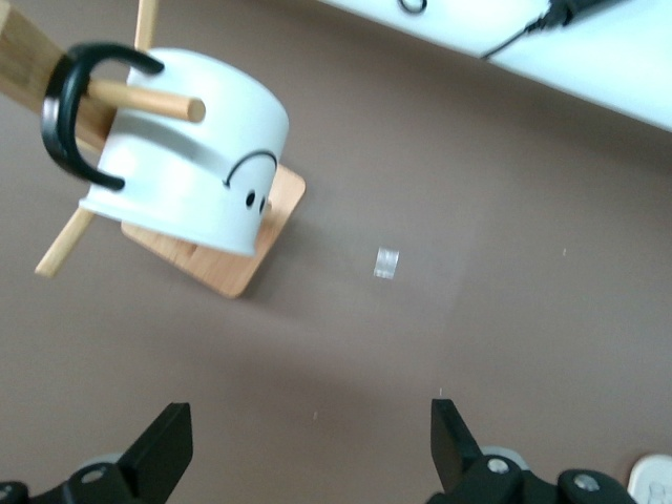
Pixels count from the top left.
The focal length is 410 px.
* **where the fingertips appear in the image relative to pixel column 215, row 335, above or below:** below
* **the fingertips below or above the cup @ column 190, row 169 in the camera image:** below
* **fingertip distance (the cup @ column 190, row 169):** 12.2 cm
